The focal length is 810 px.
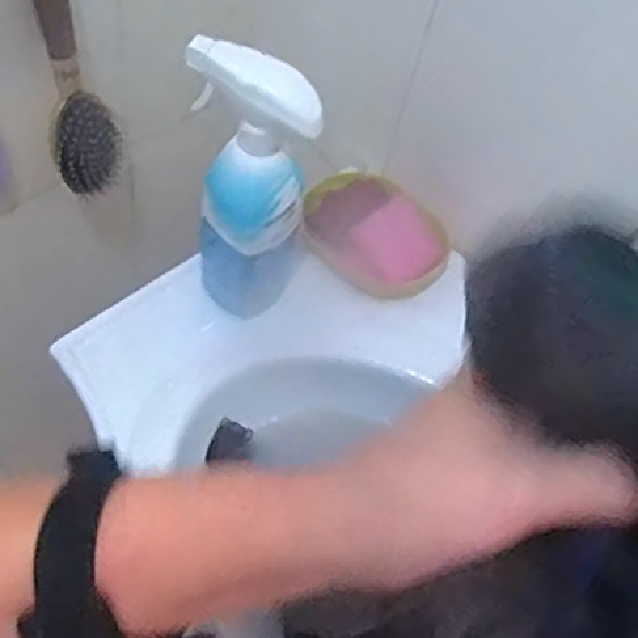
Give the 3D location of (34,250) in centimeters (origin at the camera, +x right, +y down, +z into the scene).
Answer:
(-29.9, -7.0, 81.9)

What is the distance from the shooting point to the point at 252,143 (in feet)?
1.857

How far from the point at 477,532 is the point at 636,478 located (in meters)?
0.045

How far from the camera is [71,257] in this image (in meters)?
0.861

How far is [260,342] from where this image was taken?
2.316 feet

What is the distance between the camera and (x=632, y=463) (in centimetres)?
23.6

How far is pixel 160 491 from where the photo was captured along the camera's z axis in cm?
26.2

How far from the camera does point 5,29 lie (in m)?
0.613

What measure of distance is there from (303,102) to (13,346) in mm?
513

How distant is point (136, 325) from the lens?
2.232ft

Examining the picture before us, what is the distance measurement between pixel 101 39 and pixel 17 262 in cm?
24.5

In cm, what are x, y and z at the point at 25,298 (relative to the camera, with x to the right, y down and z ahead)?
(-32.2, -2.2, 84.9)

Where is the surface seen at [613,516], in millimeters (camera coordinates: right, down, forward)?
(82, 58, 241)

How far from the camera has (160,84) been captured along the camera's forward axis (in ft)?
2.558

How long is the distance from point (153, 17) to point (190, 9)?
0.039 meters

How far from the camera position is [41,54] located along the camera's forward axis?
0.643 meters
